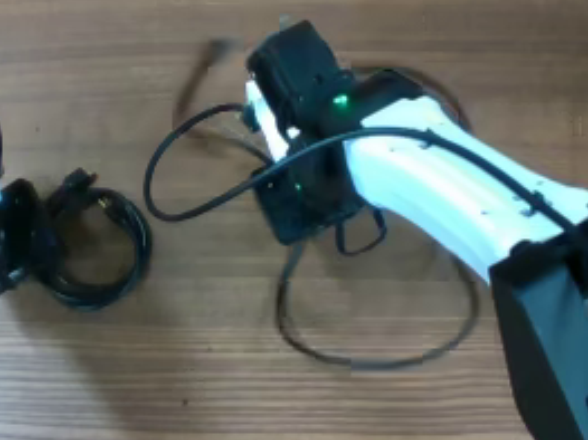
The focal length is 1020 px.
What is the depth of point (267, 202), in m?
0.841
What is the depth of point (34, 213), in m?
0.823
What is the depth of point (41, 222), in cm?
82.0
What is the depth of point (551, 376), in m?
0.489
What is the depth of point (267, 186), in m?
0.843
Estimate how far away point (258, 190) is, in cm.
84.2
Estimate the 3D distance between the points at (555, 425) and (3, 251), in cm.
44.9
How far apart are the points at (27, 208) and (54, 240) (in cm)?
3.5
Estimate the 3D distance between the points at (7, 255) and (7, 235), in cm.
1.7
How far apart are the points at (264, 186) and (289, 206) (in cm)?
2.6
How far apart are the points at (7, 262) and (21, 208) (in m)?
0.046
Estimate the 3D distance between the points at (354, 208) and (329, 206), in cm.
5.1
